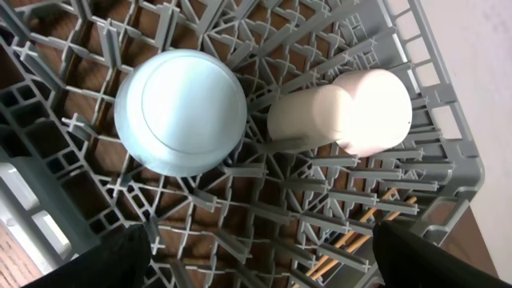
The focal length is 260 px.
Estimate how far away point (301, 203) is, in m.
0.35
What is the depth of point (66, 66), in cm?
24.6
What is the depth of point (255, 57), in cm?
32.8
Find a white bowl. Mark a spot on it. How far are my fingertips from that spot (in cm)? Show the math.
Where the fingertips would meet: pixel (255, 236), depth ≈ 9.5 cm
White bowl: pixel (180, 111), depth ≈ 20.4 cm
Ahead = object depth - fingertip depth = 20.4 - 9.5 = 10.9 cm
Right of the fingertips ≈ -6.0 cm
Down from the fingertips ≈ -6.0 cm
Total distance = √(ahead² + right² + down²) = √(10.9² + (-6.0)² + (-6.0)²) = 13.8 cm
